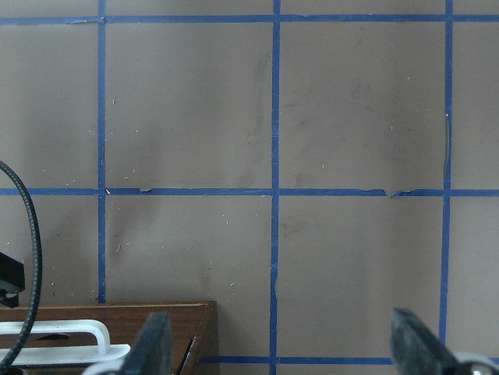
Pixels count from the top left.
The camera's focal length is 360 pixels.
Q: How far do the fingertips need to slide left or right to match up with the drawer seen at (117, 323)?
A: 0.185 m to the left
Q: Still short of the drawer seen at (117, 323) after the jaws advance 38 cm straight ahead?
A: no
